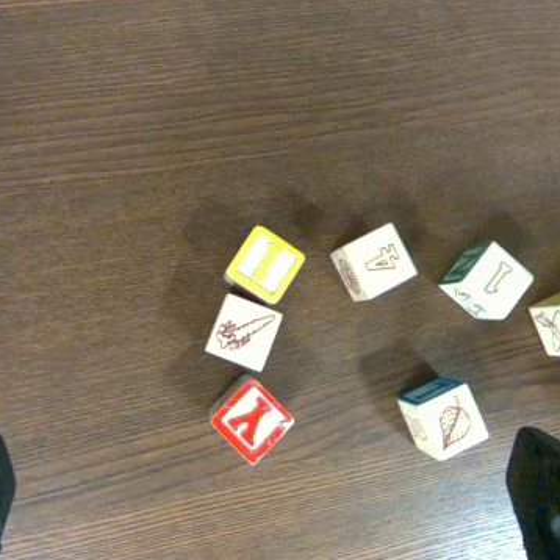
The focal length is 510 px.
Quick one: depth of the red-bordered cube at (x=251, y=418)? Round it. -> 0.24 m
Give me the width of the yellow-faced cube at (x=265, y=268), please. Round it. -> 0.03 m
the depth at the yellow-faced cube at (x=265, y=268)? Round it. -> 0.25 m
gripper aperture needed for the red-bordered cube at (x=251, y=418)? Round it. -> 0.03 m
